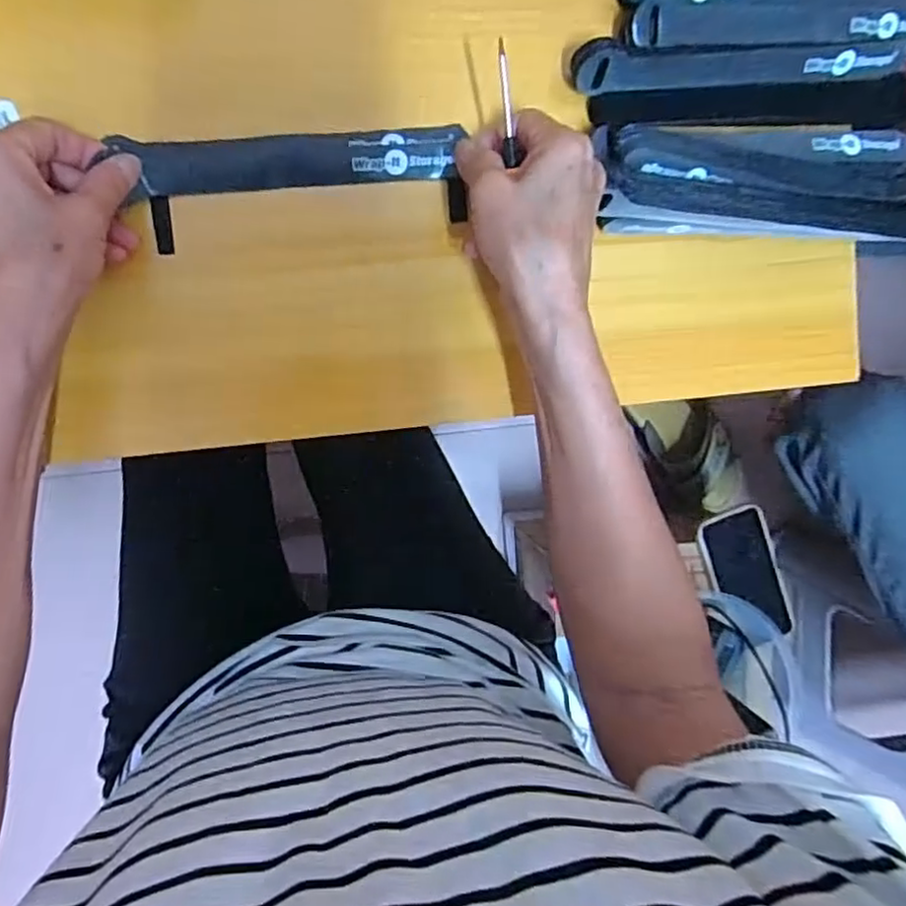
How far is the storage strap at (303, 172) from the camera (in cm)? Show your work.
Edge pixels: (105, 149), (465, 137)
Actual size ≈ 19.4 cm
Apparent size = √((465 - 105)² + (149 - 137)²) = 360 px
Focal length ≈ 650 px
Distance = focal length × actual size / apparent size = 650 × 19.4 / 360 = 35.0 cm
